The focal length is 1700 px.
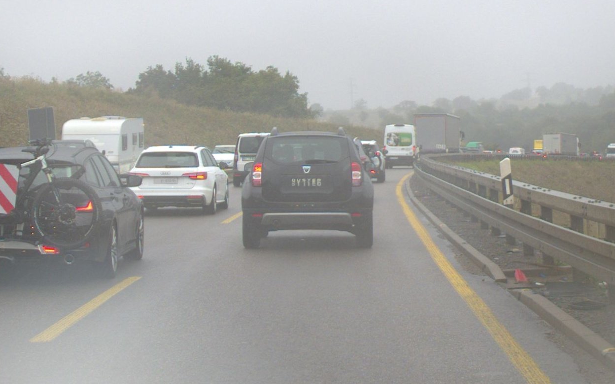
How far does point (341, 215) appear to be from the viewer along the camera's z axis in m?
22.4

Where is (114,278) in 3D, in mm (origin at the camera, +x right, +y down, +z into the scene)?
(-1893, 847, 16640)

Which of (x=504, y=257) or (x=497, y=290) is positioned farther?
(x=504, y=257)

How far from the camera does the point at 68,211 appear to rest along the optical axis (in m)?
16.5

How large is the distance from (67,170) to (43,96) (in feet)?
2.47

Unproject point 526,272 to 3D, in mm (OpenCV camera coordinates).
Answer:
(2586, 944, 20043)

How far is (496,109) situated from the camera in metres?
20.1

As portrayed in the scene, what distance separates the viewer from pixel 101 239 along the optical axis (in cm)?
1655

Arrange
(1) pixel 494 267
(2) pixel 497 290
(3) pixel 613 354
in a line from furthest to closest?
(1) pixel 494 267
(2) pixel 497 290
(3) pixel 613 354

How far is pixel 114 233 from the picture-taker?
1695cm

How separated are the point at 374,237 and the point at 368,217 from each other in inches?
14.4

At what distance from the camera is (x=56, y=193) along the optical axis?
54.3 feet

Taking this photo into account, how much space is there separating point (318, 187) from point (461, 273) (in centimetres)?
335

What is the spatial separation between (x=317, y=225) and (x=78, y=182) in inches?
251

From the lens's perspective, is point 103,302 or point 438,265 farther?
point 438,265

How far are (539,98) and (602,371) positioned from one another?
9118 millimetres

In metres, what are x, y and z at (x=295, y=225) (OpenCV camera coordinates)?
(-0.16, 0.44, 22.47)

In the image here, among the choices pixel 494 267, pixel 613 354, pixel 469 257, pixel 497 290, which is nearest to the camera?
pixel 613 354

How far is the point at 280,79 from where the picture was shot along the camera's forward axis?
22347 mm

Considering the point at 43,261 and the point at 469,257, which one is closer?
the point at 43,261

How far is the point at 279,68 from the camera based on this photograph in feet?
73.5

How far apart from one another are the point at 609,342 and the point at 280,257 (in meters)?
10.4

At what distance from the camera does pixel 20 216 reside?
16.4m
